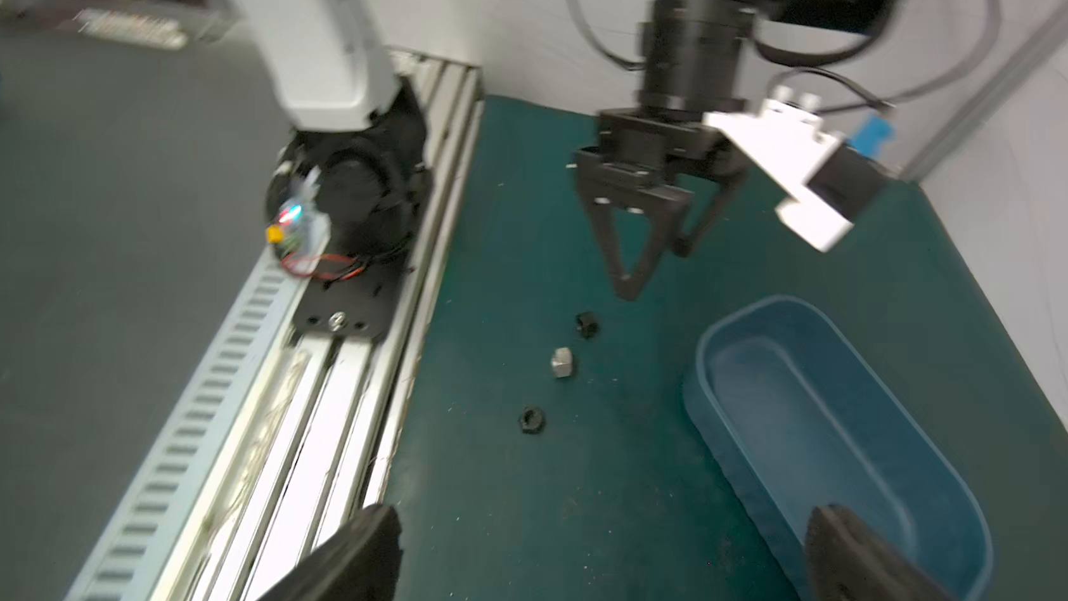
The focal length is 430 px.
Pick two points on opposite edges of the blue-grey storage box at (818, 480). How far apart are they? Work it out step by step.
Actual size: about 16.8 cm
Edge pixels: (753, 521), (915, 421)
Size in the image = sqrt((915 - 753)^2 + (521 - 421)^2) = 190 px
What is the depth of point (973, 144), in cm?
66.5
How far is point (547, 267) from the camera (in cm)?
46.5
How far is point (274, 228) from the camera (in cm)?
38.3
